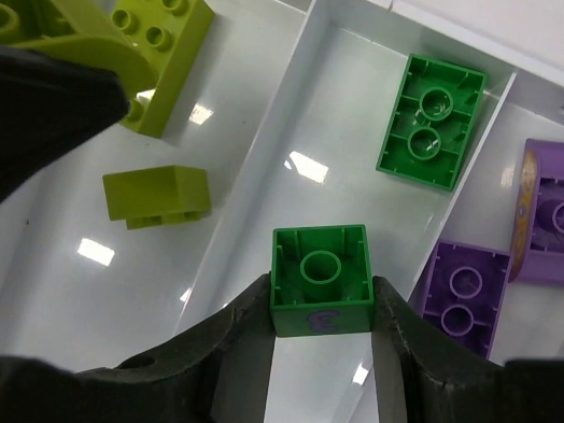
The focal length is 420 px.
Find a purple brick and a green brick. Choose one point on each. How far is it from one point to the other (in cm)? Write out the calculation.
Purple brick: pixel (461, 302), depth ≈ 17.5 cm
Green brick: pixel (322, 292), depth ≈ 13.7 cm
Gap across the image ≈ 5.7 cm
Depth gap = 17.5 - 13.7 = 3.8 cm
Total distance = sqrt(gap across the image^2 + depth gap^2) = sqrt(5.7^2 + 3.8^2) = 6.9 cm
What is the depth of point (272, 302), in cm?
13.1
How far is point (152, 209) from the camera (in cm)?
17.0
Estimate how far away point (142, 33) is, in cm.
17.6
